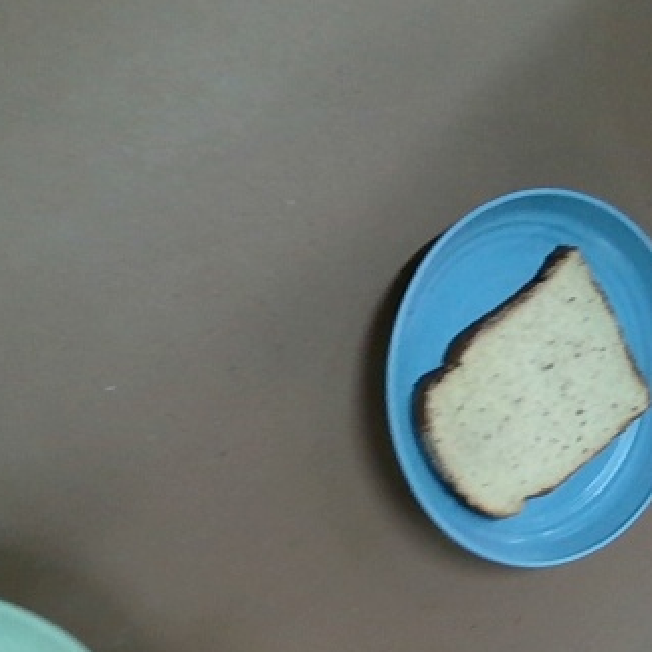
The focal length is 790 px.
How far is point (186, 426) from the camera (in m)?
0.358
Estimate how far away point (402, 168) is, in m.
0.394
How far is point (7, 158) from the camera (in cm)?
31.7
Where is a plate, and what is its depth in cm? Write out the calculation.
Pixel: (491, 251)
Edges: (538, 190), (538, 566)
Size in the image = 566 - 190 = 376 px
Physical size ≈ 19.8 cm
Depth = focal length · physical size / size in the image = 790 · 19.8 / 376 = 41.6 cm
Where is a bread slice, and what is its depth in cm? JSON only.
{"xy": [535, 390], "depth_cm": 41.8}
